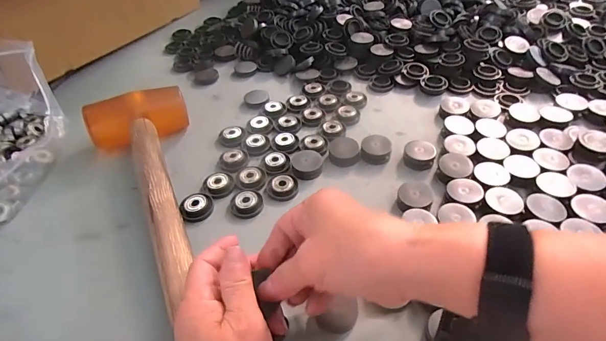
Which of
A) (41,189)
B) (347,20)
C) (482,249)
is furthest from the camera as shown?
(347,20)

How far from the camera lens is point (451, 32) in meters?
0.532

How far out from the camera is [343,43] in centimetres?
54.7

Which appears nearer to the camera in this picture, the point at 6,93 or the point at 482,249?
the point at 482,249

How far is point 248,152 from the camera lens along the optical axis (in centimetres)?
41.8

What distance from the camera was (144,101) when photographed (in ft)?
1.411

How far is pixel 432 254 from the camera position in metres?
0.190

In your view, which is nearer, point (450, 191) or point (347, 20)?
point (450, 191)

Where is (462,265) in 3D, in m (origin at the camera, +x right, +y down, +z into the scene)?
(0.079, 0.047, 0.185)

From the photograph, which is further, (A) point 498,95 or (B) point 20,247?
(A) point 498,95

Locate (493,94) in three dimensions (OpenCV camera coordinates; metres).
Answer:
(0.245, -0.098, 0.477)

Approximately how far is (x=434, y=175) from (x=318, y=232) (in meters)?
0.209

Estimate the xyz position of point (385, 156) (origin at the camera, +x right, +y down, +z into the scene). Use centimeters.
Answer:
(9.1, -1.6, 40.9)

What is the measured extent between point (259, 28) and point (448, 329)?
49.5 centimetres

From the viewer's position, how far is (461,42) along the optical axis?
51.8cm

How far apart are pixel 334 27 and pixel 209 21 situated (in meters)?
0.246

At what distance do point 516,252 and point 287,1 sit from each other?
55.6 cm

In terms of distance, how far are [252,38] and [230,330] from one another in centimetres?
46.2

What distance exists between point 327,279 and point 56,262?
26.4cm

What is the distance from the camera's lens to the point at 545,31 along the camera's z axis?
1.754 ft

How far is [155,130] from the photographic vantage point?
1.379 feet

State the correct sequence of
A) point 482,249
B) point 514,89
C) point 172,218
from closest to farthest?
point 482,249, point 172,218, point 514,89

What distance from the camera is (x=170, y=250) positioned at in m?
0.301
